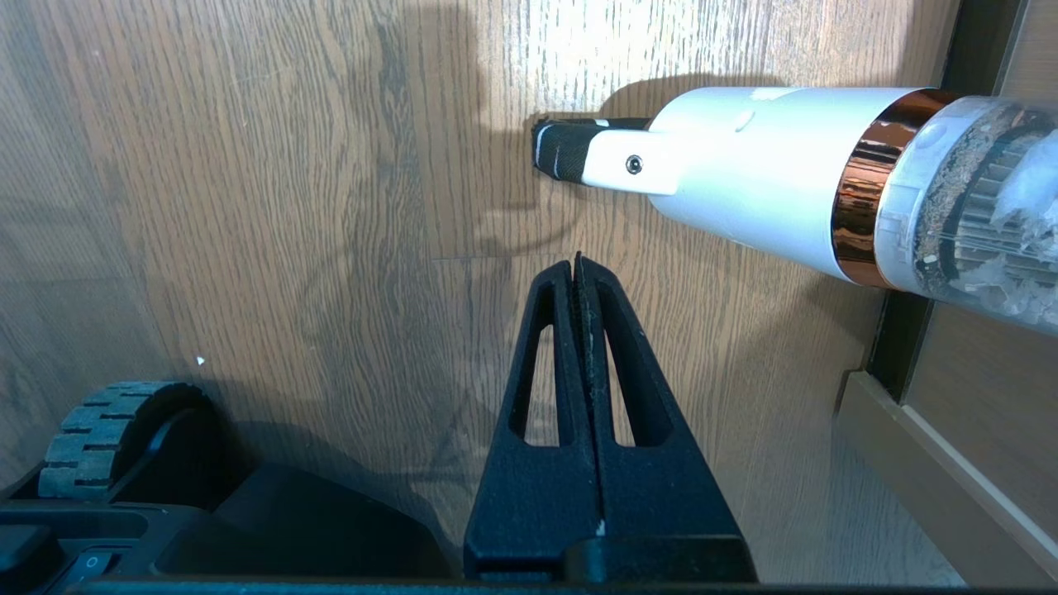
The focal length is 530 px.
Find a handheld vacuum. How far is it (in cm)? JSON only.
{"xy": [743, 174], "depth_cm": 22.8}
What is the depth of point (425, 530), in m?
0.536
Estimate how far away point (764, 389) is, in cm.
48.0
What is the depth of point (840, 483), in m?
0.524
